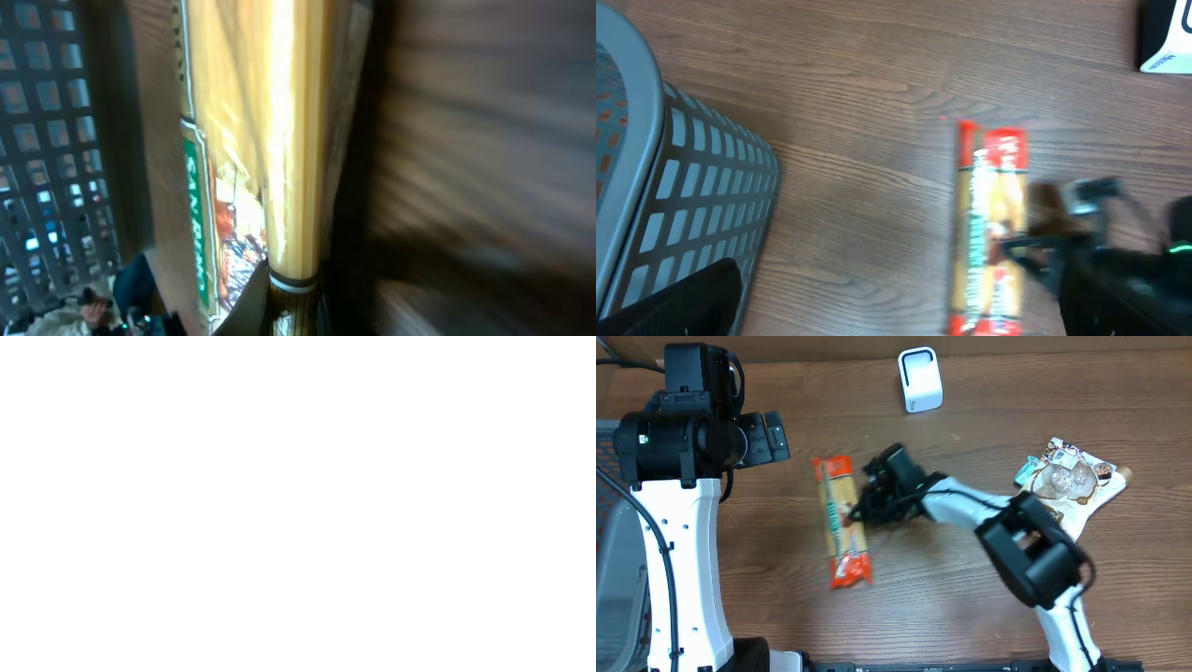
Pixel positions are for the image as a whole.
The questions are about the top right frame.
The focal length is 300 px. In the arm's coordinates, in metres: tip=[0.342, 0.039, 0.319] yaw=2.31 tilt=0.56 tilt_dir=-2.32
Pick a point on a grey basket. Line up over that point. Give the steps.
Grey basket: pixel (671, 187)
Spot straight below the gripper: (907, 216)
Error right in the picture ≈ -0.158 m
Error up in the picture ≈ 0.030 m
Picture right, in the arm's axes = (cos(yaw), sin(yaw)) = (cos(2.31), sin(2.31)) = (-0.674, 0.739)
Picture up, in the arm's axes = (-sin(yaw), cos(yaw)) = (-0.739, -0.674)
Move = error right * picture right + error up * picture up = -0.158 * (-0.674, 0.739) + 0.030 * (-0.739, -0.674) = (0.084, -0.137) m
Goal = tip + move = (0.342, 0.039) + (0.084, -0.137) = (0.426, -0.098) m
Length of the move = sqrt(0.084^2 + (-0.137)^2) = 0.161 m
Already lined up (within 0.02 m)? 0.161 >= 0.02, so no
